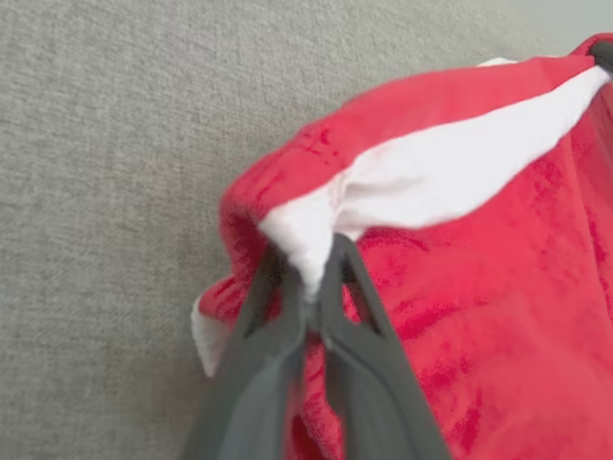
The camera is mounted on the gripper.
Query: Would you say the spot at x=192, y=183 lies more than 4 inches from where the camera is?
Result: yes
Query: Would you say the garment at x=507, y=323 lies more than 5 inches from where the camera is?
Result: yes
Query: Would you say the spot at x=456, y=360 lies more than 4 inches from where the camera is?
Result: yes
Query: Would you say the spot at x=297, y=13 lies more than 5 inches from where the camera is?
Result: yes
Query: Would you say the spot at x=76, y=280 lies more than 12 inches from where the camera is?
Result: no
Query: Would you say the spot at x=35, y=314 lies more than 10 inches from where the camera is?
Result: no
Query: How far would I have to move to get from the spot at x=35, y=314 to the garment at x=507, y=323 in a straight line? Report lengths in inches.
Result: Just about 5.5 inches.
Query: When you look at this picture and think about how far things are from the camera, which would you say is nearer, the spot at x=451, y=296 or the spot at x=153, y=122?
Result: The spot at x=153, y=122, it seems.
